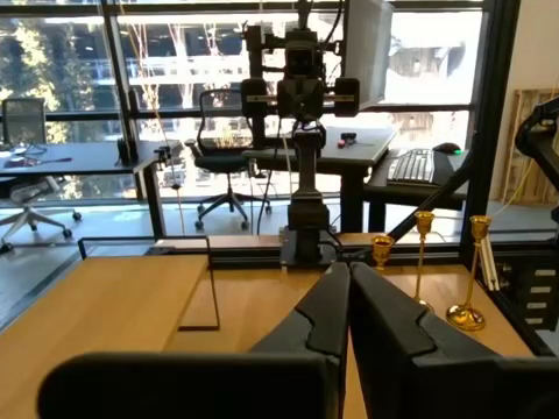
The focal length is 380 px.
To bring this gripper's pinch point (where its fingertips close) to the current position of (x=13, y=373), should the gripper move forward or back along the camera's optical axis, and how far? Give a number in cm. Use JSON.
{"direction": "forward", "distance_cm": 28.5}

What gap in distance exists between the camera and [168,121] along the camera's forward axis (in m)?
3.559

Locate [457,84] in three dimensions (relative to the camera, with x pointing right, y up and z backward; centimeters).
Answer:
(170.8, 120.4, -348.6)

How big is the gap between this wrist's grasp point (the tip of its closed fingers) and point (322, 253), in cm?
74.6

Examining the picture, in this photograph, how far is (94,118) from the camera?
3.565m

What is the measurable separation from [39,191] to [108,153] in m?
1.242

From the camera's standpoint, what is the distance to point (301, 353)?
2.24 inches

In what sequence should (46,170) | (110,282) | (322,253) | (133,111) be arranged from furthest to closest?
(133,111) → (46,170) → (322,253) → (110,282)

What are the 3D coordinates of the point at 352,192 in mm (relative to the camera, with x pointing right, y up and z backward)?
(235, 54, -1194)

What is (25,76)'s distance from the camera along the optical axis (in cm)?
344.4

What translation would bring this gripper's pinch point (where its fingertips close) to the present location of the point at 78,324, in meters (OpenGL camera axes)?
(-0.256, -0.116, -0.354)

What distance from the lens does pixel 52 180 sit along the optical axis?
3240 millimetres

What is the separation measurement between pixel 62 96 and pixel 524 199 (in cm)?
432.3

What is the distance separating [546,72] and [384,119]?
140.6 centimetres

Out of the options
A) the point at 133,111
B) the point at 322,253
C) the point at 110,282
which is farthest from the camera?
the point at 133,111

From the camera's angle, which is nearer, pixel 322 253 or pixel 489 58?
pixel 489 58

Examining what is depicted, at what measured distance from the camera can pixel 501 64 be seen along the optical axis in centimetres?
65.2

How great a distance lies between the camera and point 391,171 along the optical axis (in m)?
1.219

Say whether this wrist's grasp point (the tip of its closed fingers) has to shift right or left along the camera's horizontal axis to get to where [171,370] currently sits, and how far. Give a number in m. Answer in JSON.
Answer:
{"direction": "left", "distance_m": 0.029}

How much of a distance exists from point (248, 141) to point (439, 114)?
1.866 metres

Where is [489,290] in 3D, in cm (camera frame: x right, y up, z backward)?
(42.1, -16.2, -71.8)

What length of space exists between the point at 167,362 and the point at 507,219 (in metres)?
3.614

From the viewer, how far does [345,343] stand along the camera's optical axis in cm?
6.4

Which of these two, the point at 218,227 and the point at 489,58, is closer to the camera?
the point at 489,58

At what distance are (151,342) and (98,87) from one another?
3.592 metres

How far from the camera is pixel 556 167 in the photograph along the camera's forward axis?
2.625 ft
